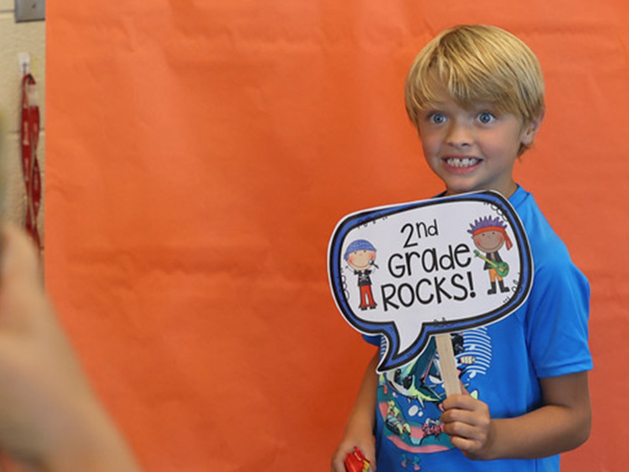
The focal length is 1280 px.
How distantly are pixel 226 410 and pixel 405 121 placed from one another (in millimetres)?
383

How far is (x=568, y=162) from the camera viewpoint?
147 centimetres

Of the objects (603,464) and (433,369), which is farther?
(603,464)

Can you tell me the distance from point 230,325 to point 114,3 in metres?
0.38

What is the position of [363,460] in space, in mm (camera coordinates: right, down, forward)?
(50, 229, 1315)

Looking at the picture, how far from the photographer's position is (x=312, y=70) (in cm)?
139

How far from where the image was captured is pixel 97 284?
4.60ft

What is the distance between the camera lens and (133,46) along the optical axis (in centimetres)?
135

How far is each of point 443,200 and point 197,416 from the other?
1.28ft

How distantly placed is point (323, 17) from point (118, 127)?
25 cm

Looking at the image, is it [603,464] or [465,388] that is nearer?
[465,388]

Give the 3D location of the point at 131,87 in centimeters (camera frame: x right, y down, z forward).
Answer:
(-20, -16, 136)

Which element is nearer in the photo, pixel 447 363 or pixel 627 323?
pixel 447 363

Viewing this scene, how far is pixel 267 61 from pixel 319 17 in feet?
0.24

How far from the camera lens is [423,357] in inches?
50.9

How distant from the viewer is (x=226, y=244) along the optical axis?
1.42 metres

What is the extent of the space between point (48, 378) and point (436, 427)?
0.88 metres

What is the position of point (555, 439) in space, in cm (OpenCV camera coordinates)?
(24, 20, 127)

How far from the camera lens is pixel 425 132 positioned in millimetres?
1341

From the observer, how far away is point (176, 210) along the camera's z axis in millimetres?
1395

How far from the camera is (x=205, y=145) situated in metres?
1.39
